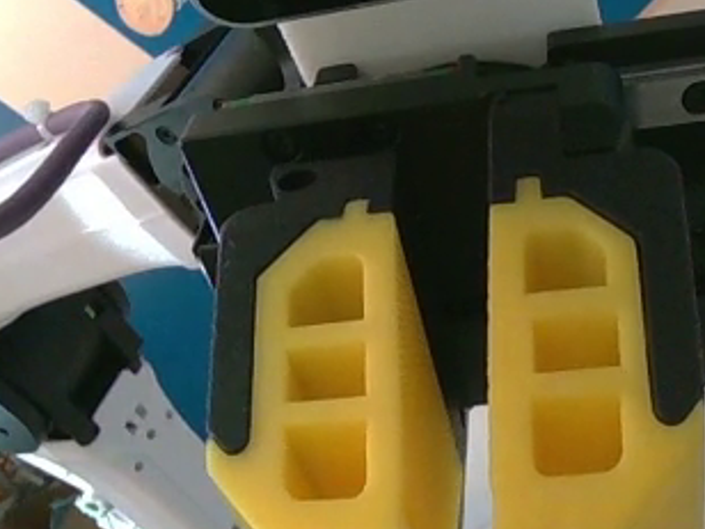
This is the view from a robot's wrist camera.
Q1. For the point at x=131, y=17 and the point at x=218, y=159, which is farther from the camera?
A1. the point at x=131, y=17

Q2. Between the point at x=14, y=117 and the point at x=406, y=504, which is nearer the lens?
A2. the point at x=406, y=504

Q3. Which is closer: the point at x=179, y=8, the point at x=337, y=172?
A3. the point at x=337, y=172

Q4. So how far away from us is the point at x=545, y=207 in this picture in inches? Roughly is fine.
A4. 5 in

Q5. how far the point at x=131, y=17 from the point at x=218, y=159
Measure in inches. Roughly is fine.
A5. 26 in

